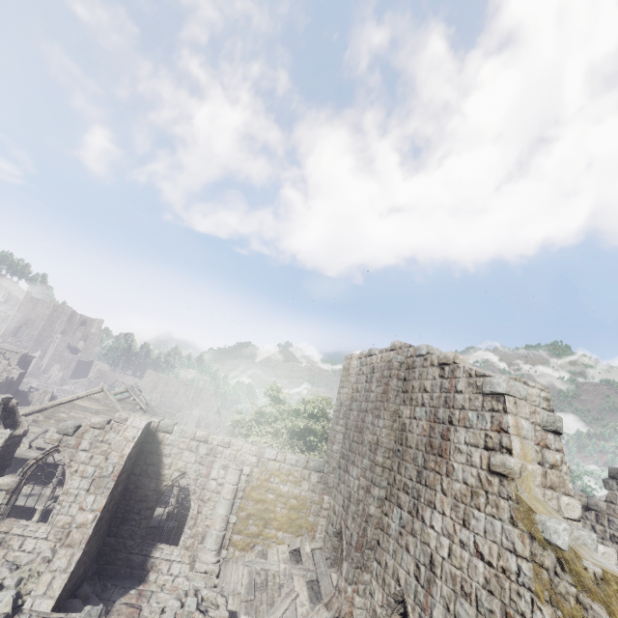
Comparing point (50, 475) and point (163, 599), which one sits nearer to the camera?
point (163, 599)

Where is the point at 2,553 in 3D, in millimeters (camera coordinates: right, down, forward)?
(-11821, 9438, 11914)

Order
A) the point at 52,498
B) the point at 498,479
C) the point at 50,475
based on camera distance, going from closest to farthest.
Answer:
the point at 498,479 < the point at 52,498 < the point at 50,475

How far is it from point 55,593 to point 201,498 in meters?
5.60

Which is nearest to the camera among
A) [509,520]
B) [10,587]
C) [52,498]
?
[509,520]

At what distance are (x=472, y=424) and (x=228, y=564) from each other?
12390mm

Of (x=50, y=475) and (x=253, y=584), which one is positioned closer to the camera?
(x=253, y=584)

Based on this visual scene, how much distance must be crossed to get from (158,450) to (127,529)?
3.19m

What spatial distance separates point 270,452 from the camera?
15.3 m

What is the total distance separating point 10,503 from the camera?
12477 mm

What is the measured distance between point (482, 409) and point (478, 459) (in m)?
1.25

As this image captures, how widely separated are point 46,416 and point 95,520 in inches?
538

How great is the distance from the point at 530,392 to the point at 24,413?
26.9 meters

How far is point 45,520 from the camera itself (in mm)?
18219

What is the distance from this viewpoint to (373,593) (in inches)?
397

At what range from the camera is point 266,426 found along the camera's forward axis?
73.9ft

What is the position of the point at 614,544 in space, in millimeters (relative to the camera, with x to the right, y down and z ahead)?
(11876, 9137, 12008)

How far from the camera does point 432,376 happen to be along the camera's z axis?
35.7ft

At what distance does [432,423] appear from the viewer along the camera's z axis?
1009cm

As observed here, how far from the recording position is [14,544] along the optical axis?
12.1m

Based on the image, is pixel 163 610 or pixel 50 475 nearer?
pixel 163 610

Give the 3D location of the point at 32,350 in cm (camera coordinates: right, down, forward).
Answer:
(-7090, 1052, 7919)

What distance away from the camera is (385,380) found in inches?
513
